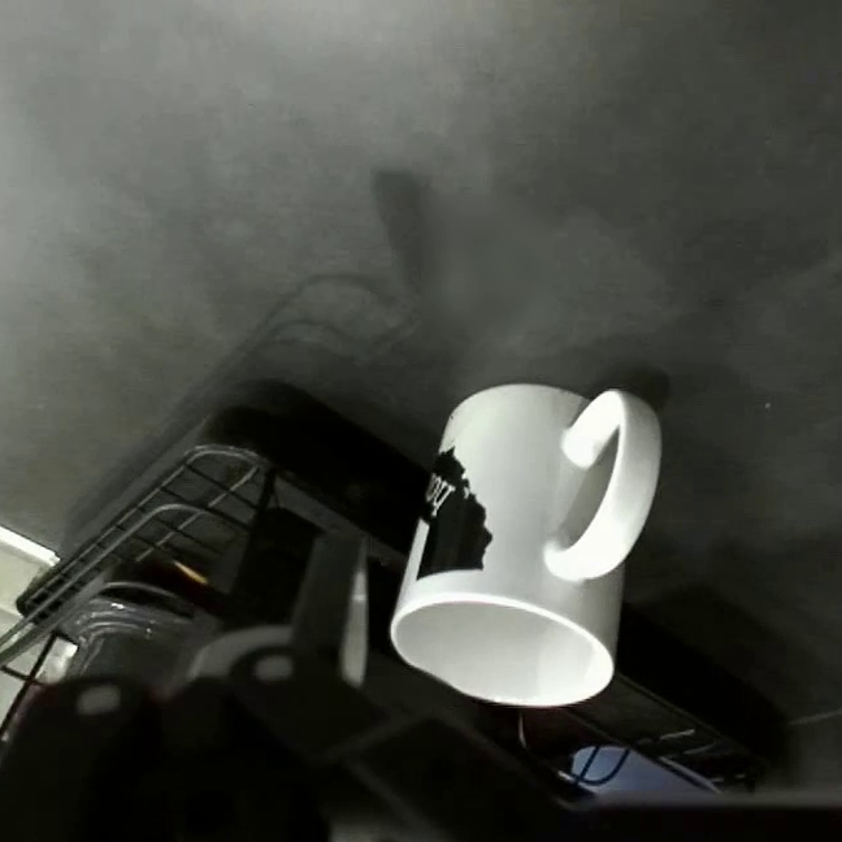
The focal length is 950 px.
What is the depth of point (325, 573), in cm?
14.0
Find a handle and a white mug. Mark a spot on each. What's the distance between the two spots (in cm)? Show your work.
Handle: pixel (617, 413), depth ≈ 35.5 cm
White mug: pixel (537, 504), depth ≈ 36.2 cm
Offset in the image plane ≈ 4.5 cm
Depth offset = 36.2 − 35.5 = 0.7 cm
Straight-line distance = √(offset in the image plane² + depth offset²) = √(4.5² + 0.7²) = 4.6 cm
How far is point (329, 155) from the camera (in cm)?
33.1
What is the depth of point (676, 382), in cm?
38.5
